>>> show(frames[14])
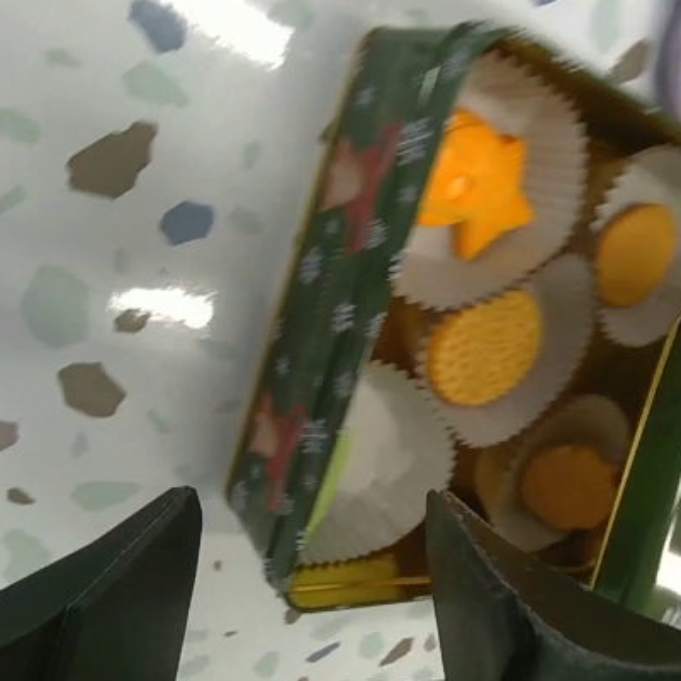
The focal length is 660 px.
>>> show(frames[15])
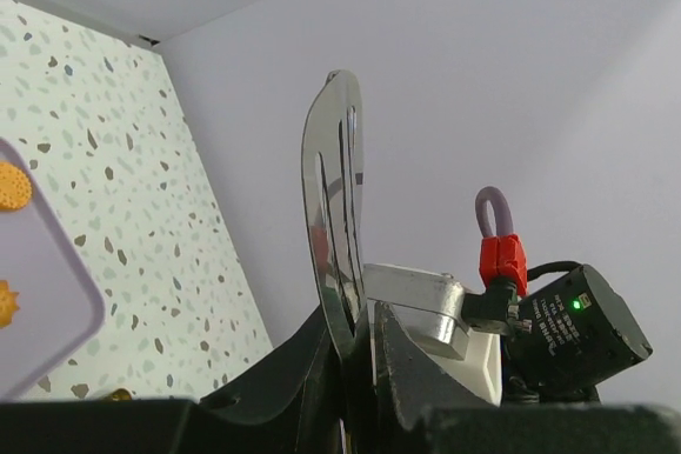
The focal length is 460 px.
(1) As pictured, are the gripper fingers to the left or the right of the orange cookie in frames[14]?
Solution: left
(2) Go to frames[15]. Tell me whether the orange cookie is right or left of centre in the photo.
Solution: left
